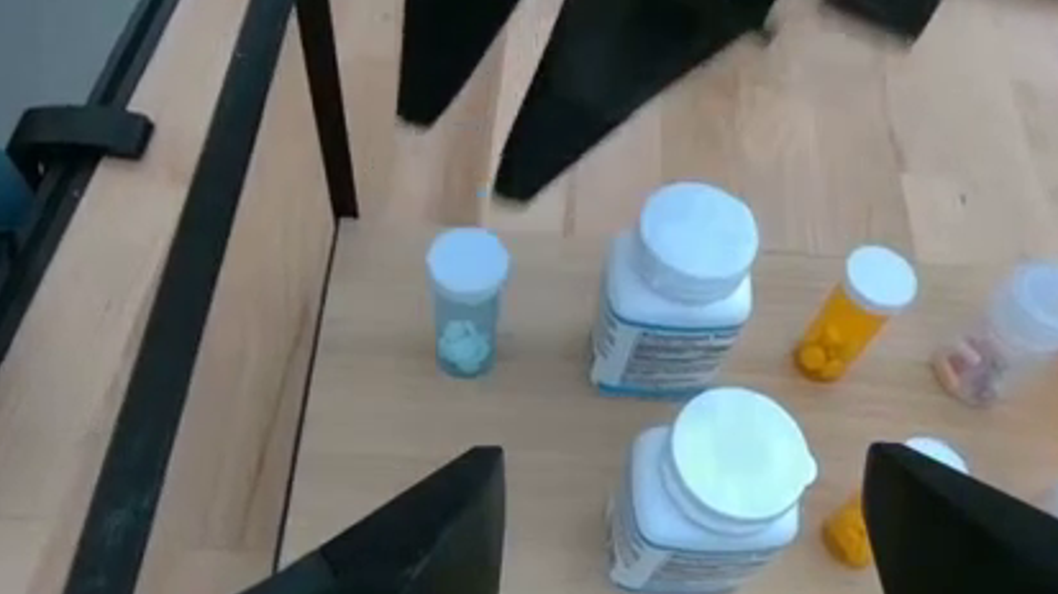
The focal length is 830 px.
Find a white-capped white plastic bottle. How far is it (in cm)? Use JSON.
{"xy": [677, 308], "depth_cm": 27.1}
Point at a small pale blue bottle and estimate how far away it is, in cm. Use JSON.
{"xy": [464, 252], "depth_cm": 27.2}
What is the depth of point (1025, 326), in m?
0.304
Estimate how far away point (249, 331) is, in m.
0.221
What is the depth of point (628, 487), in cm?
25.1
